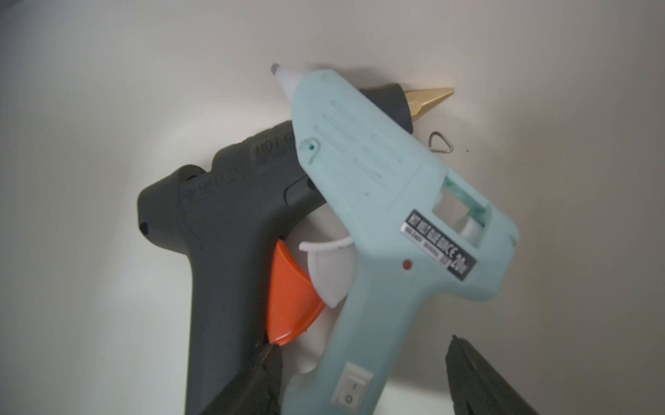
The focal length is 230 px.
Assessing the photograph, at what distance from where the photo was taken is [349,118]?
0.084m

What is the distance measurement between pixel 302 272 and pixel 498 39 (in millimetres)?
123

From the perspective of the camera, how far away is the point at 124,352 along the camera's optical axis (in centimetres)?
12.5

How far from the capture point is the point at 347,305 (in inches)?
3.16

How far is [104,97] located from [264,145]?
80 mm

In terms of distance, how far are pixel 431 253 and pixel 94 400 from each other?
0.589ft

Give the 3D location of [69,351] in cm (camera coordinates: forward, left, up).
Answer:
(11.7, 13.5, -6.5)

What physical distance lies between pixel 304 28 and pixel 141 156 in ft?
0.362

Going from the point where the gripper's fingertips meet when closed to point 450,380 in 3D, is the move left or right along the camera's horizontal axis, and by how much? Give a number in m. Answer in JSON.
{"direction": "right", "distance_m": 0.037}

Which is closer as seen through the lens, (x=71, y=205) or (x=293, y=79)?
(x=293, y=79)

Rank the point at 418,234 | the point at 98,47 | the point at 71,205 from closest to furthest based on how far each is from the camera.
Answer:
the point at 418,234
the point at 98,47
the point at 71,205

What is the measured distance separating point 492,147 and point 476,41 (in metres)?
0.045

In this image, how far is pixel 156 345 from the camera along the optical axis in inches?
4.91

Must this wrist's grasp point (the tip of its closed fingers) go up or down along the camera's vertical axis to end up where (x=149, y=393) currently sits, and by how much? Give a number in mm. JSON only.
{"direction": "down", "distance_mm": 37}

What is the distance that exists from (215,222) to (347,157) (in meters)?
0.067

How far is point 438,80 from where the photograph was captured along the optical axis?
108mm

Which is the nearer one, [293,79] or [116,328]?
[293,79]

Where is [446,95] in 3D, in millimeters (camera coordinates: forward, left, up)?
(109, -51, 51)

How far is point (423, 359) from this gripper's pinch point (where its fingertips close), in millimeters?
50

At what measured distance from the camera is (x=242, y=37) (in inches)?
3.84

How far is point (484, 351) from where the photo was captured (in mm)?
116

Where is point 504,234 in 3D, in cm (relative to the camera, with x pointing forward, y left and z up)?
(7.7, -5.5, -0.7)

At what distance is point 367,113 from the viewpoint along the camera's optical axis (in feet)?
0.276

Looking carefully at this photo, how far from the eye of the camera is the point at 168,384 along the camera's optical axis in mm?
121

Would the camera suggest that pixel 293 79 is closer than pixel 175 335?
Yes

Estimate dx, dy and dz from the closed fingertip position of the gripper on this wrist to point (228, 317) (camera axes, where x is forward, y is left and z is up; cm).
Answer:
(0.4, 5.1, 0.9)

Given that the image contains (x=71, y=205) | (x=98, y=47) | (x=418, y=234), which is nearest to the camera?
(x=418, y=234)
